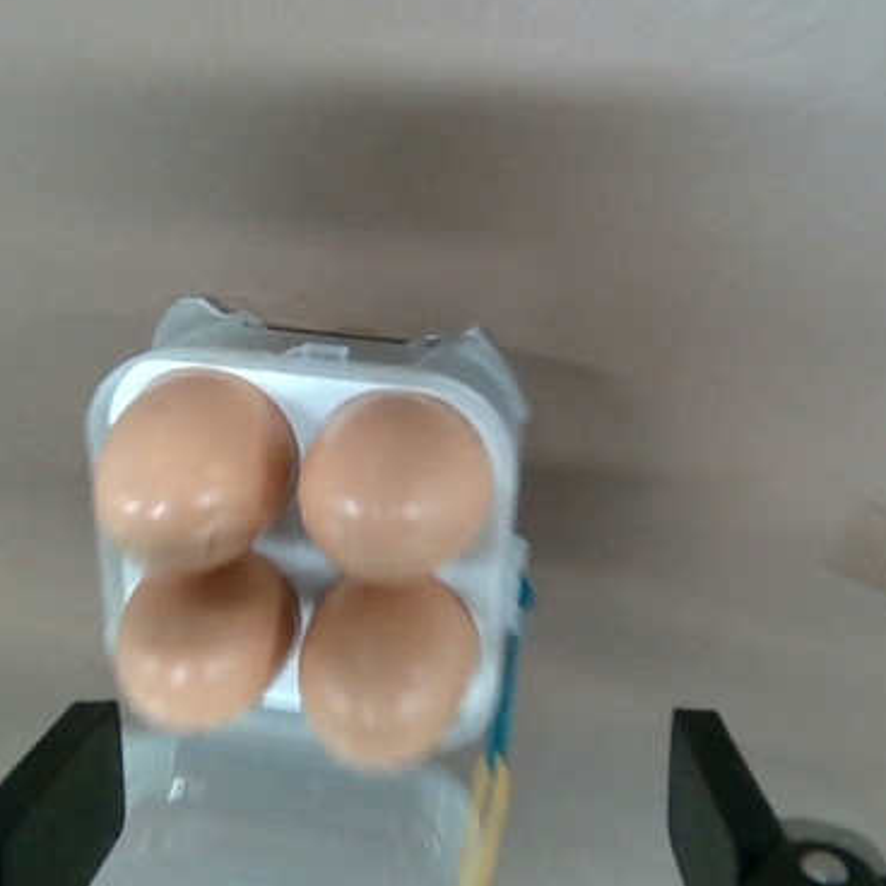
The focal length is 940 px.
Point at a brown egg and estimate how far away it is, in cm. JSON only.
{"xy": [196, 468], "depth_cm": 20.6}
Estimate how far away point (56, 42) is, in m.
0.23
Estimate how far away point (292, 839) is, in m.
0.23
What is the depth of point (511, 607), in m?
0.23
